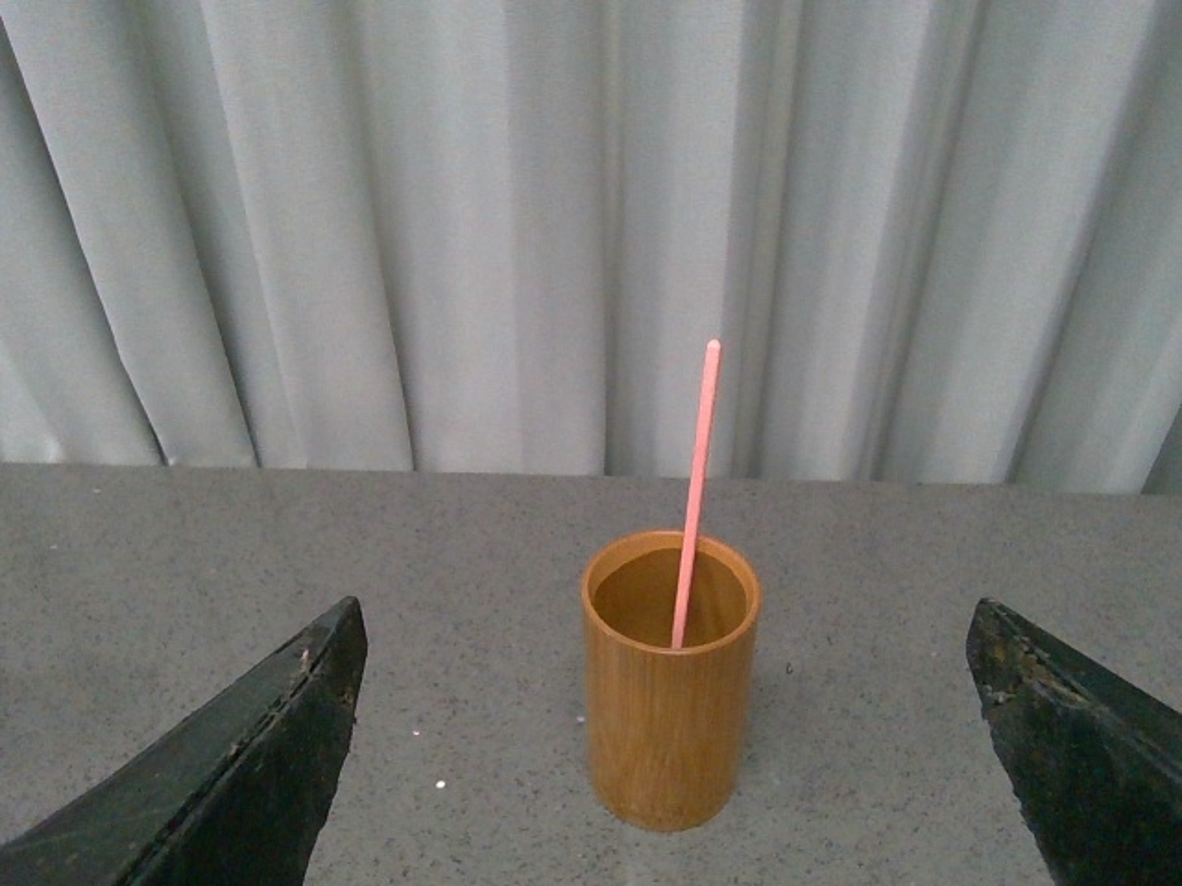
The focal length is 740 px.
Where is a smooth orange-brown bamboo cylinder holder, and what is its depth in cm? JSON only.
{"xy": [667, 711], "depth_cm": 31.7}
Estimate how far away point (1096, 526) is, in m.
0.585
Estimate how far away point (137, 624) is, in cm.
49.5
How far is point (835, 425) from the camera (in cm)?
62.8
